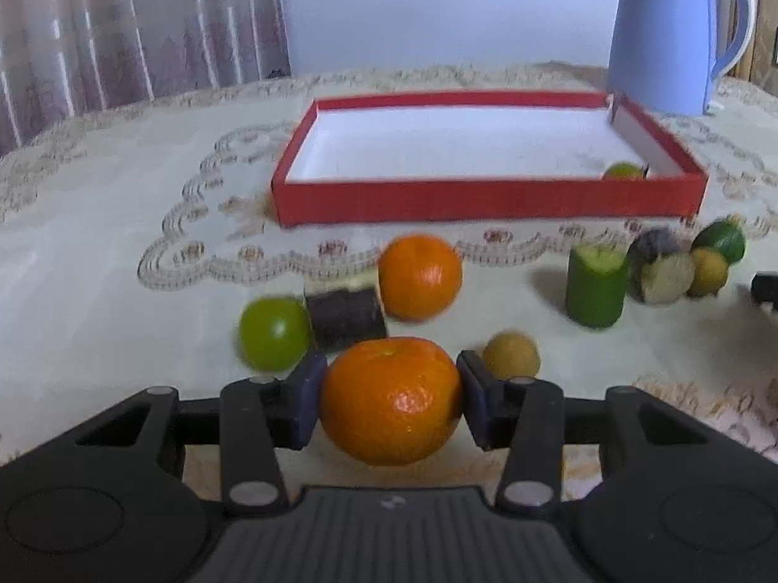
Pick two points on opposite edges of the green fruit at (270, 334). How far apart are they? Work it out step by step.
True size ≈ 3.2 cm
Opposite edges: (237, 334), (310, 334)
Apparent size = 310 − 237 = 73 px
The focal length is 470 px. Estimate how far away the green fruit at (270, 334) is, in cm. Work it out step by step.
Depth = focal length × true size ÷ apparent size = 470 × 3.2 ÷ 73 = 20.6 cm
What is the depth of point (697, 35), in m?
0.451
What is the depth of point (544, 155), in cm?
38.0
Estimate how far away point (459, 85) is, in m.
0.584
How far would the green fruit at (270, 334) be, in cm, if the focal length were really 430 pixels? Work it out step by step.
Depth = focal length × true size ÷ apparent size = 430 × 3.2 ÷ 73 = 18.8 cm
